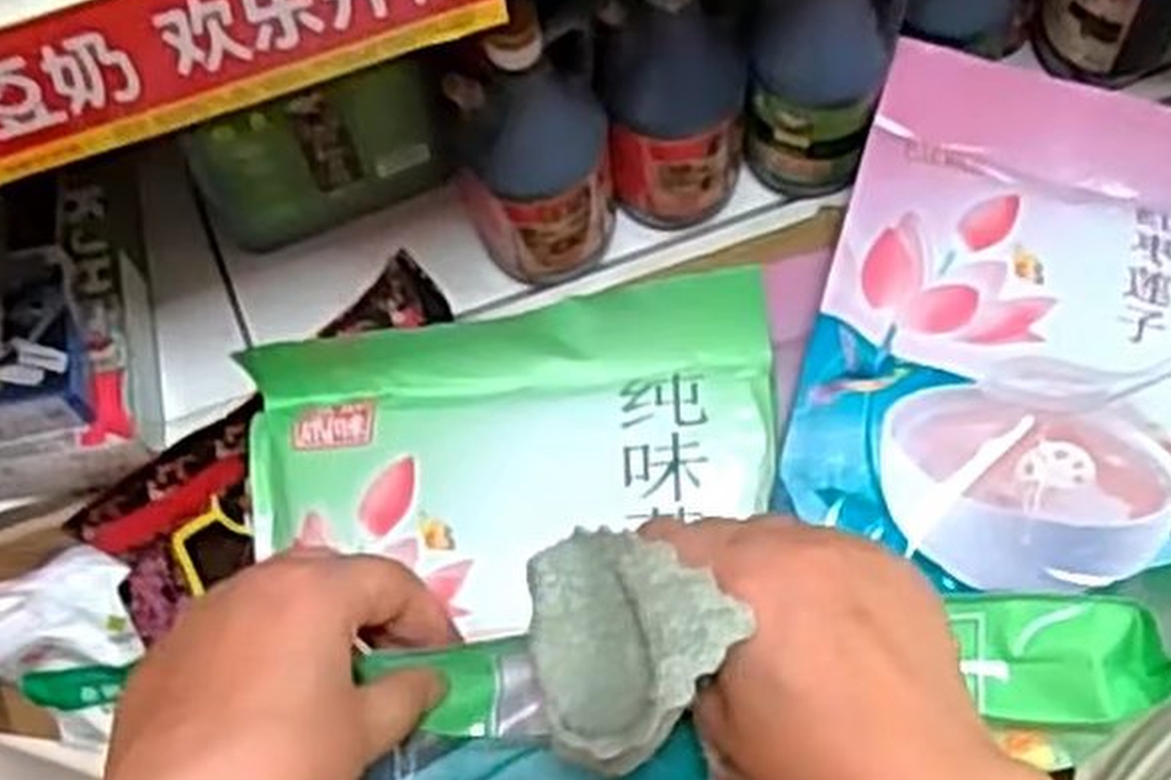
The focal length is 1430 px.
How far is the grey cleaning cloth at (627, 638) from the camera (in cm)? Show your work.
Edges: (621, 531), (621, 777)
Physical span ≈ 7.1 cm
Span in pixels = 777 - 531 = 246 px
Depth = focal length · physical span / span in pixels = 1430 · 7.1 / 246 = 41.3 cm
